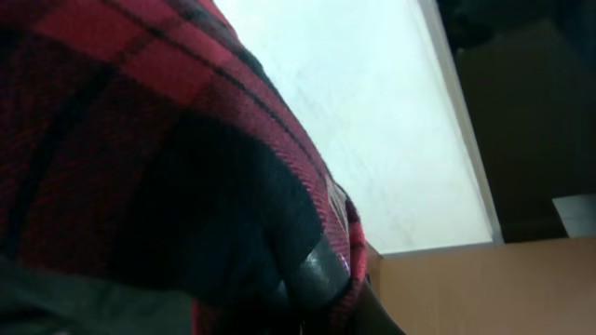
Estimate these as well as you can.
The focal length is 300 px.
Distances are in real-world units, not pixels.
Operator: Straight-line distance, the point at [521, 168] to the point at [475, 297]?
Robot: About 42.3 centimetres.
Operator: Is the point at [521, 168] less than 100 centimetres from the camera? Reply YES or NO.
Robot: YES.
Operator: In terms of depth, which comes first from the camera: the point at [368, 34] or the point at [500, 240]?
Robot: The point at [368, 34].
